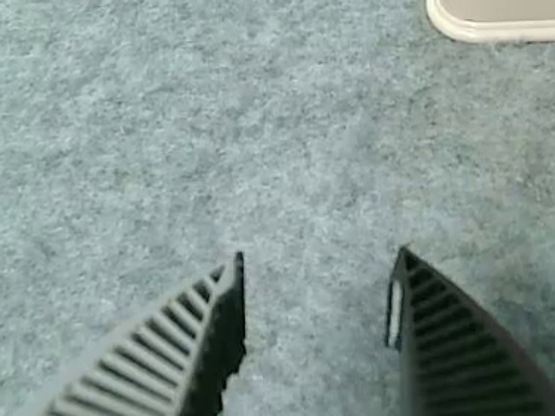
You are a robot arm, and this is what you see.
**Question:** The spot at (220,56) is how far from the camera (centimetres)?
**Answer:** 22.3 centimetres.

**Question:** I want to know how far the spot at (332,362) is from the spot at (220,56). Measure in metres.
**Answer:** 0.106 metres.

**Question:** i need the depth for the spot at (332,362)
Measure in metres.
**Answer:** 0.180 metres.

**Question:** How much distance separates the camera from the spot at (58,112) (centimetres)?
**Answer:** 21.7 centimetres.

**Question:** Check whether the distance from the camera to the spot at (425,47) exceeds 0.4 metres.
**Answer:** No.

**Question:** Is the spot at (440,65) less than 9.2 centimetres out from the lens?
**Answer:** No.

